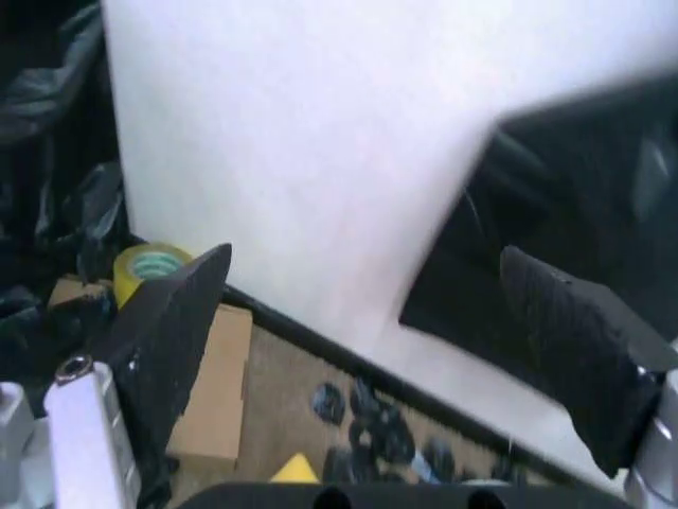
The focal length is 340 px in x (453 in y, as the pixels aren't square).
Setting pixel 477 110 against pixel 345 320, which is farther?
pixel 345 320

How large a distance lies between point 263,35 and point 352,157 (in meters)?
0.146

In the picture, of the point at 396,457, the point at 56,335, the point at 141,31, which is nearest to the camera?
the point at 141,31

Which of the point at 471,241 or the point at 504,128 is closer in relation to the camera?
the point at 504,128

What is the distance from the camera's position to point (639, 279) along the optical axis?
1.276 feet

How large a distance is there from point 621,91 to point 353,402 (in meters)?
0.524

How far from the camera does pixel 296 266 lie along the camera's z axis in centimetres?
56.3

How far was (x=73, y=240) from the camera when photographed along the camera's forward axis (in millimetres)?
502

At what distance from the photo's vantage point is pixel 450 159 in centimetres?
40.5

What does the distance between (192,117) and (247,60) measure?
0.364 ft

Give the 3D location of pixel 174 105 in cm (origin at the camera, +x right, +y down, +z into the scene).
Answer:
(-21.7, -15.1, 45.8)

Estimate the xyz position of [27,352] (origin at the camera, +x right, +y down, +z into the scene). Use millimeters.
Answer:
(-409, 95, 451)

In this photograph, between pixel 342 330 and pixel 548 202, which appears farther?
pixel 342 330

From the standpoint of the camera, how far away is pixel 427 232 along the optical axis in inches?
18.35

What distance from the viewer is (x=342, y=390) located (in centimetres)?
66.2

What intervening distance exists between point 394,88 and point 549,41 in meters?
0.149

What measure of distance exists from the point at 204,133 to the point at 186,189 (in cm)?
9.5

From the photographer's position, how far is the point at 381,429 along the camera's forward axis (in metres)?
0.650

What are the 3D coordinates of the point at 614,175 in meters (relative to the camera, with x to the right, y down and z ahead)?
(0.279, -0.061, 0.341)

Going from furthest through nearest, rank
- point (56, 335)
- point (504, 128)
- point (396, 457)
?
point (396, 457), point (56, 335), point (504, 128)

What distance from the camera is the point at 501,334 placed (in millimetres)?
479

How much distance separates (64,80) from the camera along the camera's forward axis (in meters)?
0.413

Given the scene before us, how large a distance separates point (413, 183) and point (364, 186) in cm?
6.3
